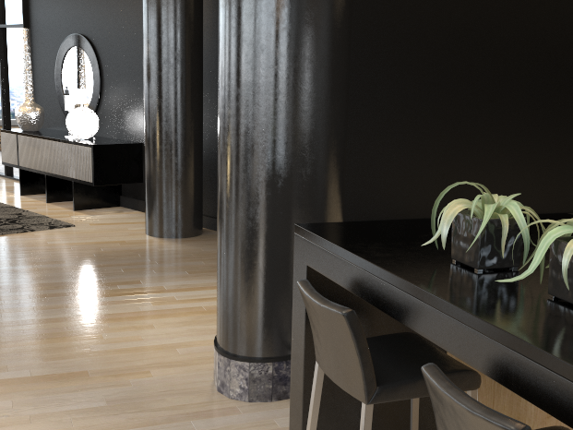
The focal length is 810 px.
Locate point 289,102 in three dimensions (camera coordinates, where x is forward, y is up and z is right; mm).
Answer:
(3758, 510, 15)

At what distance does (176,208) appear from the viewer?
306 inches

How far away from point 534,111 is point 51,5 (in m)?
5.93

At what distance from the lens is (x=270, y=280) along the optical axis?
388 cm

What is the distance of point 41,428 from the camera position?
364 cm

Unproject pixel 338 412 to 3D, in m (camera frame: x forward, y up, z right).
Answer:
(2.89, -0.71, 0.19)

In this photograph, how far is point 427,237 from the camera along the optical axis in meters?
2.66

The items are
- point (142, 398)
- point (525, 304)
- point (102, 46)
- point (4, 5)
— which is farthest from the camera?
point (4, 5)

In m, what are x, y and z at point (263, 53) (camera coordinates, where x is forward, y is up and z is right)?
(3.69, 0.72, -0.10)

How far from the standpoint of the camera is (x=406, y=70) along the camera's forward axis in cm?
822

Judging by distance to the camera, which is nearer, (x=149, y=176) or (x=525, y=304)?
(x=525, y=304)

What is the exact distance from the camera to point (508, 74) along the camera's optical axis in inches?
340

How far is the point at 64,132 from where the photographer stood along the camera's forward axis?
1016cm

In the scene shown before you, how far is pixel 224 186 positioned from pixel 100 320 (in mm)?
1792

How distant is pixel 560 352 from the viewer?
1554 mm

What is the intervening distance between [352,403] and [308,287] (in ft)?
2.23

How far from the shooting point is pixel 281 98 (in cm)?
374

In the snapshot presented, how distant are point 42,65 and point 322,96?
7.58m

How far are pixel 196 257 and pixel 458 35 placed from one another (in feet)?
11.8

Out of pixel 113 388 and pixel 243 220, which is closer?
pixel 243 220

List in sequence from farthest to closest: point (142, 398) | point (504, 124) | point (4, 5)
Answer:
point (4, 5) > point (504, 124) > point (142, 398)

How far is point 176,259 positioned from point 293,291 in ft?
13.7
